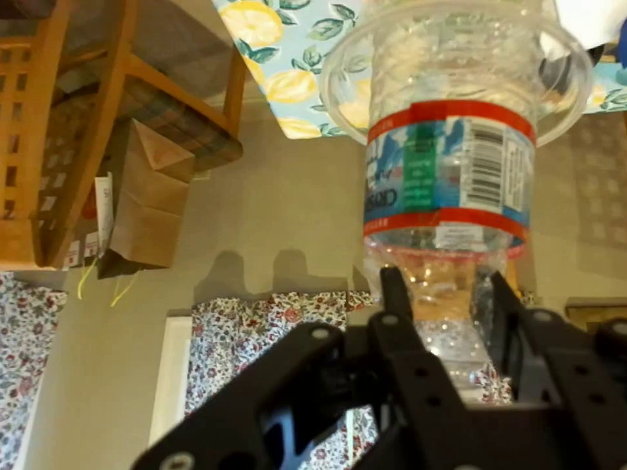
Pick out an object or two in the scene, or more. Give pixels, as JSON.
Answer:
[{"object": "water bottle", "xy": [449, 173]}]

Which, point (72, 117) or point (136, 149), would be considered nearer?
point (72, 117)

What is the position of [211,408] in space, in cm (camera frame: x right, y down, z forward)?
(-2.0, 3.4, 9.5)

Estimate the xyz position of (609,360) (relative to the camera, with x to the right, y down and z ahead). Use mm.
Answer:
(72, 31, 111)

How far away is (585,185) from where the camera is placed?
5.157ft

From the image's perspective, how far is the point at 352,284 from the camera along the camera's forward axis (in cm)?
161.3

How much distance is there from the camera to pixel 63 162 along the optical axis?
1171 millimetres

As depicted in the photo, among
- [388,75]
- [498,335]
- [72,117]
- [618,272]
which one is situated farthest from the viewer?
[618,272]

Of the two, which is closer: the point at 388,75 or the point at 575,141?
the point at 388,75

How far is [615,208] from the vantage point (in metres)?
1.527

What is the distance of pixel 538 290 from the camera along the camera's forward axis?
1.485 metres

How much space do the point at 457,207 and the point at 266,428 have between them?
8.6cm

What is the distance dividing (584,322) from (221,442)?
159.9 cm

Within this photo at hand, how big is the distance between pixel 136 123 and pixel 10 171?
0.395 meters

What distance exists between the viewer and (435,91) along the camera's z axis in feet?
0.496

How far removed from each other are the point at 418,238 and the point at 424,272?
0.011 metres

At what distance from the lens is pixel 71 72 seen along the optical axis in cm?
131.4

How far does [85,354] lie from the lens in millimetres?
1688
